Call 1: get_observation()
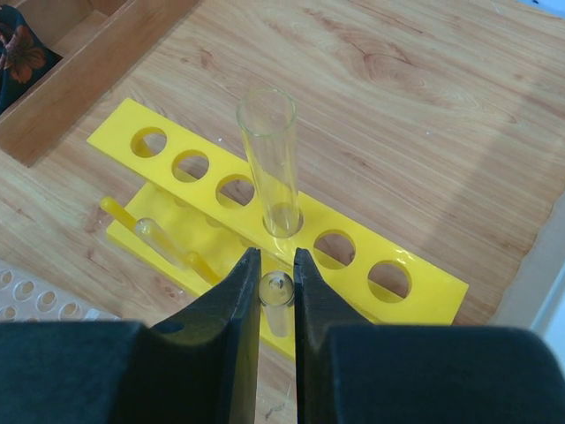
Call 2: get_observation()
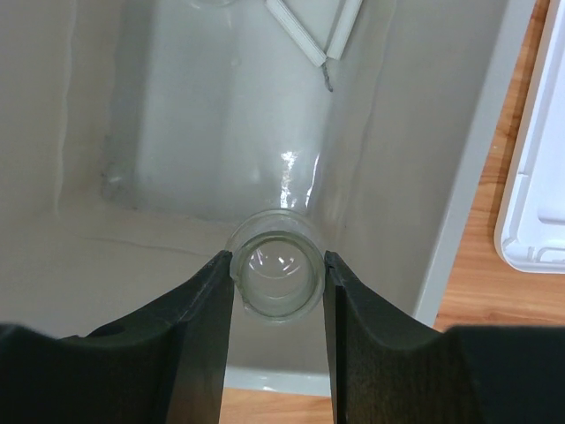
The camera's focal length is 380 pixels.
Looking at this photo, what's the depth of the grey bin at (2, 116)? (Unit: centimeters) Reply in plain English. Relative to the camera, the grey bin at (2, 116) sits at a depth of 17.6 cm.
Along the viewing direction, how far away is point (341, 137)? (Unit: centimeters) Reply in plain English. The camera sees point (341, 137) at a depth of 27.2 cm.
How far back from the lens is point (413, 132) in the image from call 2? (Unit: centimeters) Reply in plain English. Measured from the camera, point (413, 132) in the image from call 2 is 17.9 cm away.
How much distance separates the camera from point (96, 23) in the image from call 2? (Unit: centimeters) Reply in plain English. Point (96, 23) in the image from call 2 lies at roughly 23.0 cm from the camera.
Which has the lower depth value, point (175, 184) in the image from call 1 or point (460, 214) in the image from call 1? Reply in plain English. Between point (175, 184) in the image from call 1 and point (460, 214) in the image from call 1, the one that comes first in depth is point (175, 184) in the image from call 1.
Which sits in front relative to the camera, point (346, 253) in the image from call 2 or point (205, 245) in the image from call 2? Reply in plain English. Of point (346, 253) in the image from call 2 and point (205, 245) in the image from call 2, nearest the camera position is point (346, 253) in the image from call 2.
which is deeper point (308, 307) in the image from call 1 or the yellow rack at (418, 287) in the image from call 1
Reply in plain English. In terms of distance to the camera, between point (308, 307) in the image from call 1 and the yellow rack at (418, 287) in the image from call 1 the larger belongs to the yellow rack at (418, 287) in the image from call 1.
